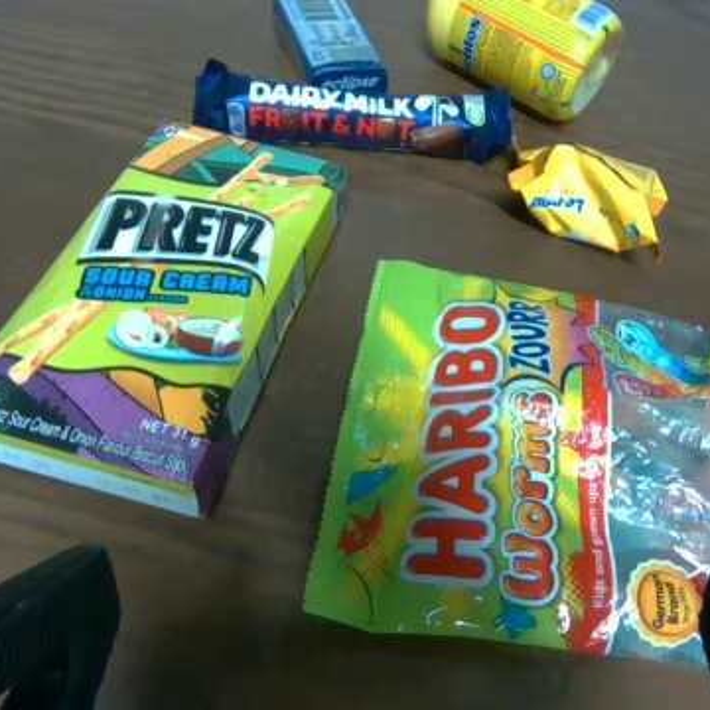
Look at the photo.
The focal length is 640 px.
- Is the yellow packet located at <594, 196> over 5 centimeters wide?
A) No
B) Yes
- A
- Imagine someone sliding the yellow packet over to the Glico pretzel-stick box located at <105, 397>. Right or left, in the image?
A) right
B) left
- B
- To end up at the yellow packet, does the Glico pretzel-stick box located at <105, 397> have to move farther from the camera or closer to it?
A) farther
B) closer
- A
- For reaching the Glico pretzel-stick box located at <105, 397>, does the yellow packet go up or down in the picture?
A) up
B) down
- B
